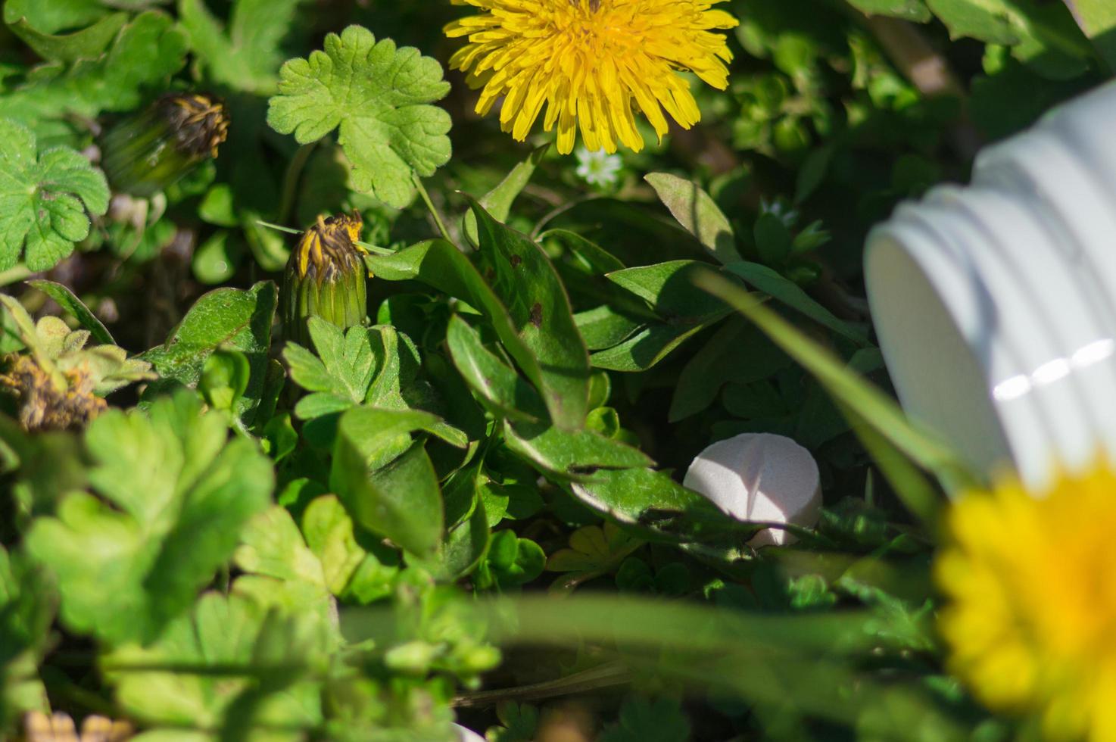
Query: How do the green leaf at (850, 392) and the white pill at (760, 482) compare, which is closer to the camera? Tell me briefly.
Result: The green leaf, by the look of it.
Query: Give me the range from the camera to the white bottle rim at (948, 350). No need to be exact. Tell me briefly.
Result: Depth: 14 centimetres.
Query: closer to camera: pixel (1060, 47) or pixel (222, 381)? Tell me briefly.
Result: Pixel (222, 381), by the look of it.
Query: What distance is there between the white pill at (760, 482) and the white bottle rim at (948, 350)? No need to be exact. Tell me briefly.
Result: About 3 centimetres.
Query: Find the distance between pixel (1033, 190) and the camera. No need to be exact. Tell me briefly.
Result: 14 centimetres from the camera.
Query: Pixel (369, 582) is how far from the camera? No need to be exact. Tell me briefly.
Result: Somewhere near 15 centimetres.
